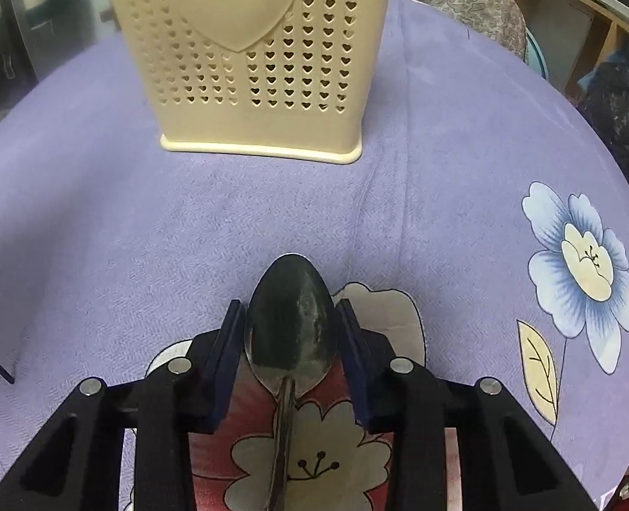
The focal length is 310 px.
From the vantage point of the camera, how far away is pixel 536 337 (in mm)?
128

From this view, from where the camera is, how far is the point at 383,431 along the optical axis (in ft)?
0.234

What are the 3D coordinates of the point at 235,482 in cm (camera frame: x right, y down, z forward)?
(-2.8, 9.1, 9.3)

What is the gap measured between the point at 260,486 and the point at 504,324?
0.437 ft

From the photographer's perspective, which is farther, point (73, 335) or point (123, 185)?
point (123, 185)

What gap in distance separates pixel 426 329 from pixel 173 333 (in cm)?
11.2

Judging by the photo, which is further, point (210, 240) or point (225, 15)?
point (210, 240)

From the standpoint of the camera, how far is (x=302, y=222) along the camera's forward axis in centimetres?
15.4

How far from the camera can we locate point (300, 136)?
0.539 feet

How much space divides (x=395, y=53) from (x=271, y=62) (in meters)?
0.215

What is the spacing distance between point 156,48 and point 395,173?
0.152 meters

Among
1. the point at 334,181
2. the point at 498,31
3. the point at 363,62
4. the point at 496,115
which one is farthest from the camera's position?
the point at 498,31

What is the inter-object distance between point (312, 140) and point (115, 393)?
15.5cm

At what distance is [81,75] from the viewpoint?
0.242 metres

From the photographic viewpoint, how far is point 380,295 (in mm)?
137

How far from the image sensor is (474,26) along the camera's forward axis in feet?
1.655

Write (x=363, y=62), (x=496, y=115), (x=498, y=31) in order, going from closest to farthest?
1. (x=363, y=62)
2. (x=496, y=115)
3. (x=498, y=31)

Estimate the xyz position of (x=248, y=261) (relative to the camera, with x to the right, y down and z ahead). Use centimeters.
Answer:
(-3.1, 0.3, 14.1)

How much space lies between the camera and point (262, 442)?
10.3cm

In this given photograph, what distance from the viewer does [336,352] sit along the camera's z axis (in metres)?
0.123

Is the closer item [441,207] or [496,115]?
[441,207]

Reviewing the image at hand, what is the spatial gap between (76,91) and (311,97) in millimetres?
288

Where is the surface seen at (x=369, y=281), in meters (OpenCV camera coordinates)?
(0.026, 0.012, 0.140)
